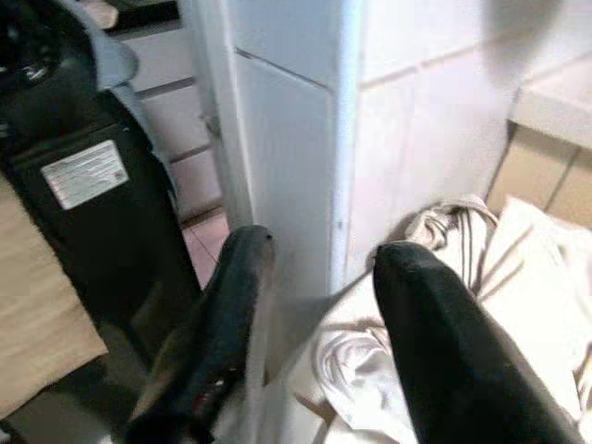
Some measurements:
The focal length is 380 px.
camera range to pixel (106, 66):
34.1 cm
Distance (pixel (106, 66), pixel (553, 49)):
39.9 cm
pixel (333, 323) distance from viewpoint:
31.8 cm
direct distance pixel (384, 371)–pixel (304, 381):
6.2 cm
straight-line distance pixel (333, 323) to pixel (62, 94):
30.4 cm
pixel (304, 381) depth from viewpoint:
27.7 cm
depth reading for pixel (104, 105):
34.5 cm
closer to viewer pixel (62, 94) vs pixel (384, 371):
pixel (384, 371)
